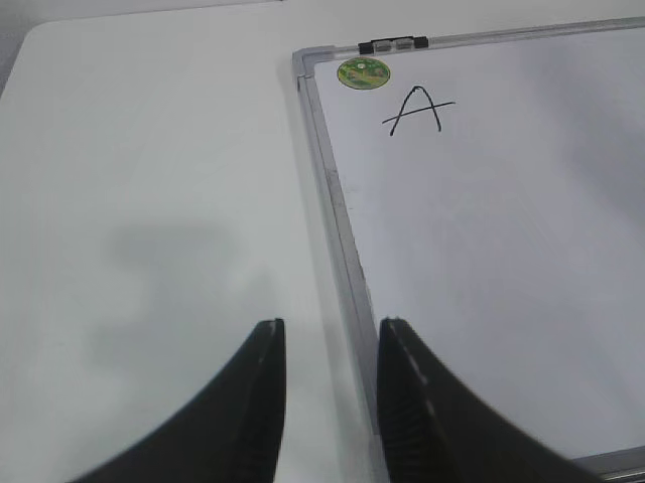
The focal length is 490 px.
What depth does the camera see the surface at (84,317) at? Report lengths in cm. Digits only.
35.0
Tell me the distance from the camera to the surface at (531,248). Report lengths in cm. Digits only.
37.5
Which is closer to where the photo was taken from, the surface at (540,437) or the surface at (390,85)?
surface at (540,437)
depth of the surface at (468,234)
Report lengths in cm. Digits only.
38.4
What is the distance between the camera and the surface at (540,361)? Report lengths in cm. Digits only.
32.2
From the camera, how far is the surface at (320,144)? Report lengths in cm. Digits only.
45.1
